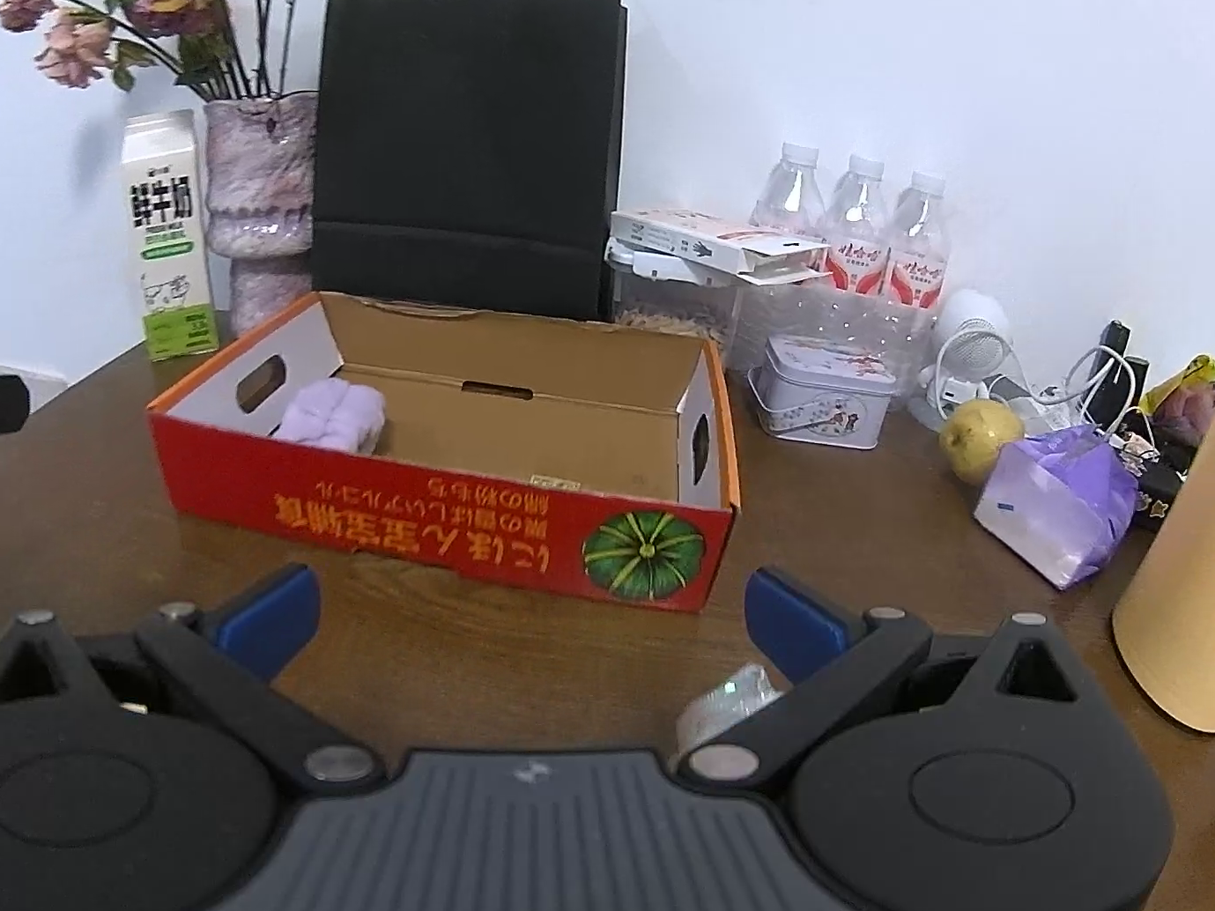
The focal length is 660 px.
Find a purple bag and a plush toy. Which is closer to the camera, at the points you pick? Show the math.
Purple bag: at (1059, 494), depth ≈ 33.1 cm
Plush toy: at (329, 414), depth ≈ 38.8 cm
Compare the depths: 33.1 < 38.8
Closer to the camera: purple bag
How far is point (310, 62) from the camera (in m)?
0.56
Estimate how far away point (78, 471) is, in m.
0.39
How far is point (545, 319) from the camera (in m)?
0.50
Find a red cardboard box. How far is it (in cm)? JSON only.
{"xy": [550, 455], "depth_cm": 45.5}
